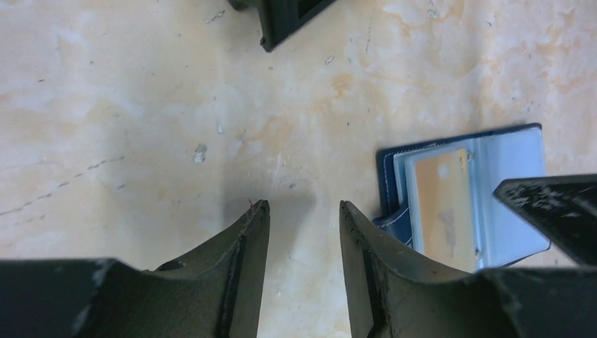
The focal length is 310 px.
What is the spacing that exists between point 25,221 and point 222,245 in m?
0.086

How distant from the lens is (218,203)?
0.145 m

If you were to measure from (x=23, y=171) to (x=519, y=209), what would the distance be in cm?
23.4

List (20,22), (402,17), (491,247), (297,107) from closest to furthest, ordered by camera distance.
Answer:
(20,22) → (297,107) → (402,17) → (491,247)

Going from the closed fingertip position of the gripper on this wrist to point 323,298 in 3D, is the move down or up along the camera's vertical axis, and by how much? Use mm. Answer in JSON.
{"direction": "down", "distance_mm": 54}

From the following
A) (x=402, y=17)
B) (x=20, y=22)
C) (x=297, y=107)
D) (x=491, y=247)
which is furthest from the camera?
(x=491, y=247)

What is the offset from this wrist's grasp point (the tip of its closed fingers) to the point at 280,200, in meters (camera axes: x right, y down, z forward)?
(-0.012, -0.003, 0.009)

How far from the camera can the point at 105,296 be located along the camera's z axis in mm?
31

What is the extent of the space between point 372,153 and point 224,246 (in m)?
0.118

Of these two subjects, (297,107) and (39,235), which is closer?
(39,235)

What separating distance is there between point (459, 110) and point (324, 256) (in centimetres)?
13.9

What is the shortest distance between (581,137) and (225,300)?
0.355 meters

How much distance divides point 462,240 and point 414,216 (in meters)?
0.050

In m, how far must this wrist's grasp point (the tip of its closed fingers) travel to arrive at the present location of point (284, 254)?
0.030

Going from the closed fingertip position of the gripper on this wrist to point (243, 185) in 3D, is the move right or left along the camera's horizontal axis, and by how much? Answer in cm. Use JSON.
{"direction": "left", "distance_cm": 3.0}

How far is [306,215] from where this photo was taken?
165mm

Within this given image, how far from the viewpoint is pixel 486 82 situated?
0.222 meters

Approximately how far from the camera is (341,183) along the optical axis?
17.3 cm

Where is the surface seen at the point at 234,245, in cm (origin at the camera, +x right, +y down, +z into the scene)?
(-2.0, 2.2, 8.9)

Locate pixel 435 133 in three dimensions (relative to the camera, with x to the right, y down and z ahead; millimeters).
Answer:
(88, -24, 203)

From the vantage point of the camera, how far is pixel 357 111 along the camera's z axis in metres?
0.176

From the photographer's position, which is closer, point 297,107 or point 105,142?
point 105,142

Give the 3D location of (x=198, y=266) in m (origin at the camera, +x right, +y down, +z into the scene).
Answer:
(-0.025, 0.023, 0.071)

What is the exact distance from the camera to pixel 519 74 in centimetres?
23.9

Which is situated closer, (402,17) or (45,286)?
(45,286)

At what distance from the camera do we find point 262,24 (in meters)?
0.114

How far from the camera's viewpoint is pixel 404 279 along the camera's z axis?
5.5cm
